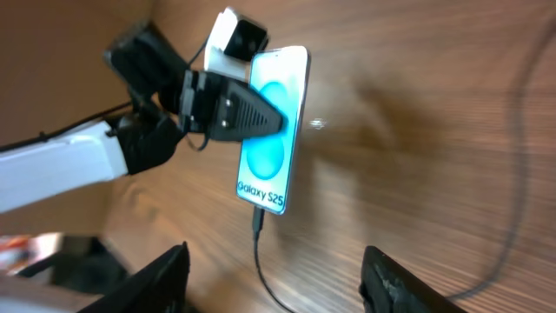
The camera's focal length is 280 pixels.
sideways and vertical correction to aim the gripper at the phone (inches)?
0.1 inches to the right; 1.1 inches up
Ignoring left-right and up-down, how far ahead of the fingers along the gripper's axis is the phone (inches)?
7.4 inches
